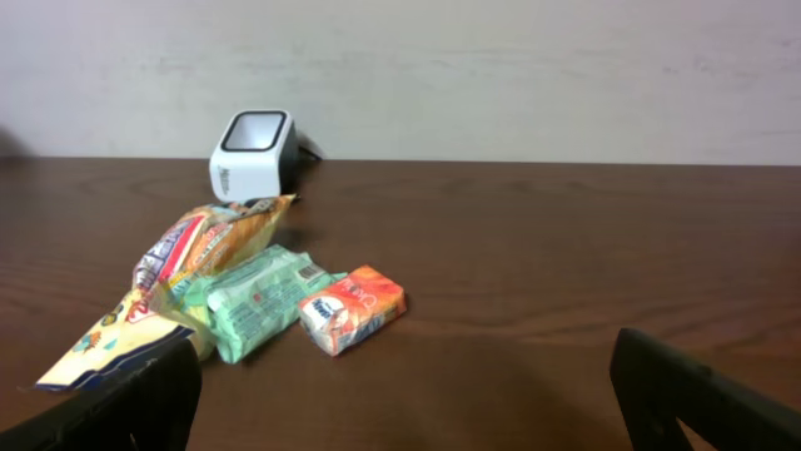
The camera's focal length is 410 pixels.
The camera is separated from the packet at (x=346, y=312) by 30.0 cm.
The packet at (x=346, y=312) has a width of 4.9 cm.
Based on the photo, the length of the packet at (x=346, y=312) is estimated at 7.6 cm.
